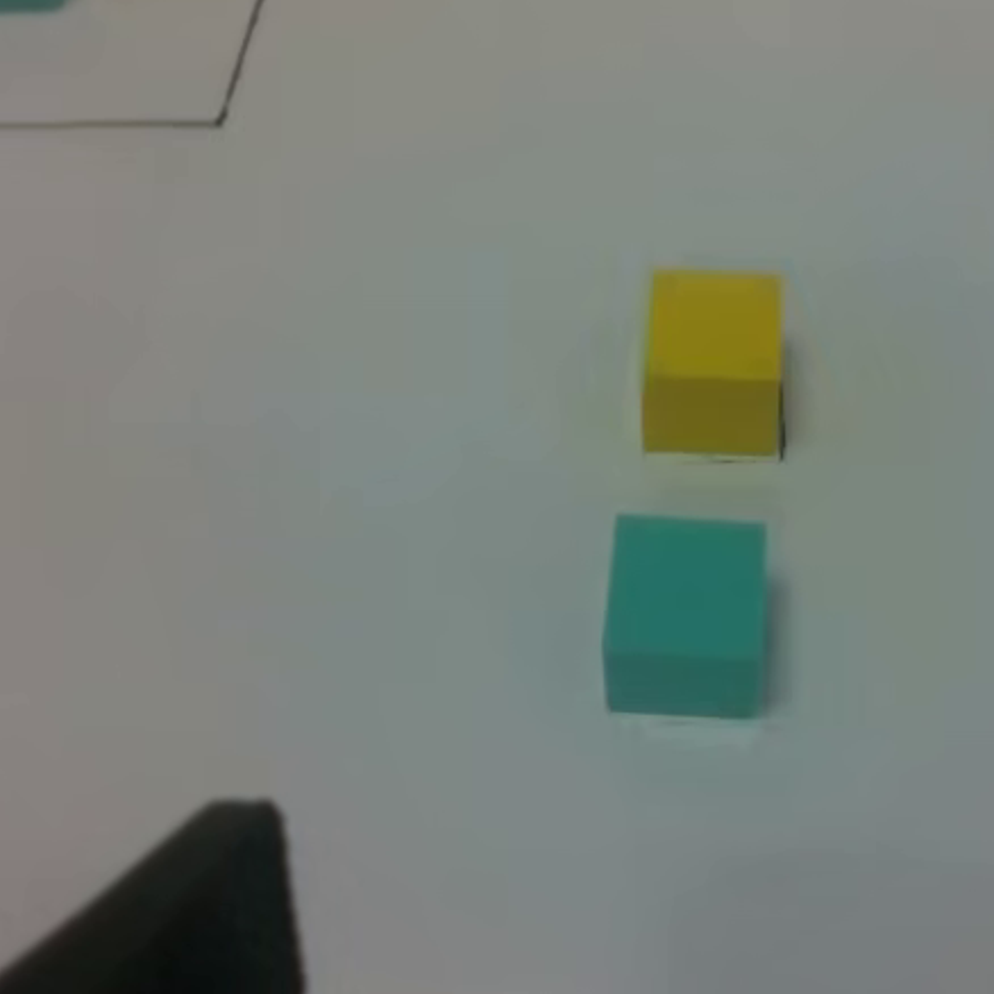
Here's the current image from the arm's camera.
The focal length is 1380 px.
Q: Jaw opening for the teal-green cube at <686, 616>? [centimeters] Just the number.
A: 4.1
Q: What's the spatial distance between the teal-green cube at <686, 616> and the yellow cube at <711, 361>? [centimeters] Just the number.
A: 8.4
